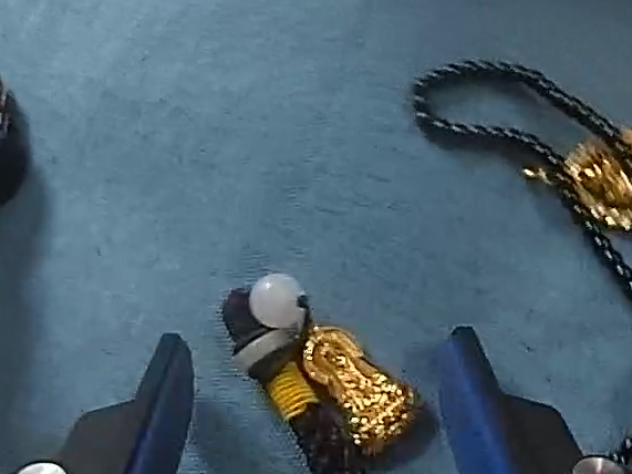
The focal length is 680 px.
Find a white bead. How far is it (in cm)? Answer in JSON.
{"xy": [279, 291], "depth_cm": 12.6}
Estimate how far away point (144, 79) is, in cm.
16.2
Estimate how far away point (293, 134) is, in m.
0.148
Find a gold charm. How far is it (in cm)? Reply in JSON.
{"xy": [377, 406], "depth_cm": 11.7}
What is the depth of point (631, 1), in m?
0.144
